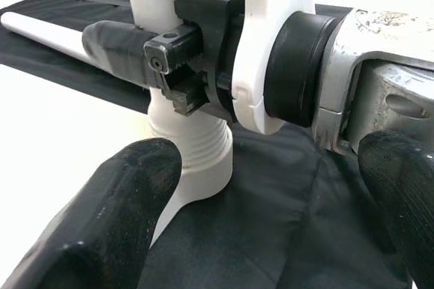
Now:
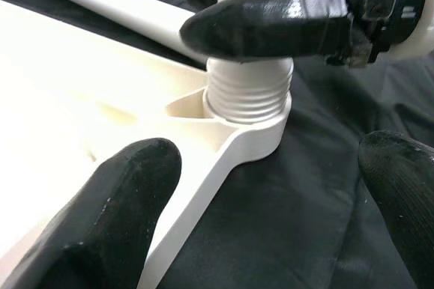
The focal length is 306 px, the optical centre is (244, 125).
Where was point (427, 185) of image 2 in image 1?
on the gripper
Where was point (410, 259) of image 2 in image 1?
on the gripper
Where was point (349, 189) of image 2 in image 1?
hidden
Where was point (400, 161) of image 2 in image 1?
on the gripper
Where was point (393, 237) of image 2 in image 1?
on the gripper
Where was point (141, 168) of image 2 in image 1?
on the gripper
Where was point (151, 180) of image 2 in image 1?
on the gripper
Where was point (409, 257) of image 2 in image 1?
on the gripper
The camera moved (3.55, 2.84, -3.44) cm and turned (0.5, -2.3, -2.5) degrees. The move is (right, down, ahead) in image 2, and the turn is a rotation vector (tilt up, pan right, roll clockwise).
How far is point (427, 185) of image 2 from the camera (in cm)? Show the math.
Match in image 1: it moves with the camera, so can't triangulate
Depth ≈ 6.7 cm
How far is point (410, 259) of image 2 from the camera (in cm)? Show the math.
Match in image 1: it moves with the camera, so can't triangulate
Depth ≈ 7.1 cm
